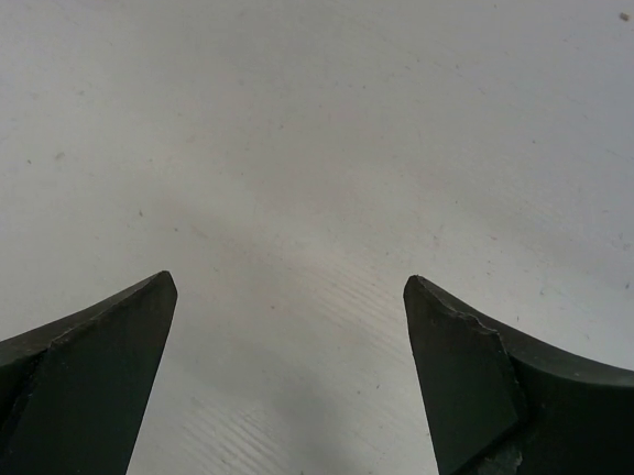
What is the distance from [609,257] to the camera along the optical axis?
24.7 cm

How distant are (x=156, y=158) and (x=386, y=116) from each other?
5.70 inches

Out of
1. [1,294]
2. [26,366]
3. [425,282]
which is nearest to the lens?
[26,366]

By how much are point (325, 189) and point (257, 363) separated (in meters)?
0.107

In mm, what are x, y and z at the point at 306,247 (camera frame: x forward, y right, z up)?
(248, -6, -6)

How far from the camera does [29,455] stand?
0.072 metres

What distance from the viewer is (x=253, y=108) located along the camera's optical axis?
0.888ft

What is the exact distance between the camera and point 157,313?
13.6cm

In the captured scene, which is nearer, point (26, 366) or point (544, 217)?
point (26, 366)

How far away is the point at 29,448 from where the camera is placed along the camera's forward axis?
0.237ft

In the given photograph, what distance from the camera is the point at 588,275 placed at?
245 millimetres

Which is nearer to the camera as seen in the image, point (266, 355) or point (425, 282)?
point (425, 282)

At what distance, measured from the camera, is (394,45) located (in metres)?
0.282

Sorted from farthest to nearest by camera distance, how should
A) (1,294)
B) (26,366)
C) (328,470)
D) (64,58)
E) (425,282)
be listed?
1. (64,58)
2. (1,294)
3. (328,470)
4. (425,282)
5. (26,366)

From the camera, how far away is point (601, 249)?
0.816 ft

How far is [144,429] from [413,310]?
0.167 m

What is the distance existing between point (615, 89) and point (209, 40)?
263mm

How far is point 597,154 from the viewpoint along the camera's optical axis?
0.864 ft

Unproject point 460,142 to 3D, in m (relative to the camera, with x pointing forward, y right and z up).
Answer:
(0.265, 0.088, 0.058)

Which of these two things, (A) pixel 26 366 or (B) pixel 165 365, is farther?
(B) pixel 165 365

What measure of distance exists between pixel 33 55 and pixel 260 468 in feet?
0.970

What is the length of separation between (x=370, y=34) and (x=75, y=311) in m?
0.250

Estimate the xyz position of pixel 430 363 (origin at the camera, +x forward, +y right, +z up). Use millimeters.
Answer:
(122, 32, -35)
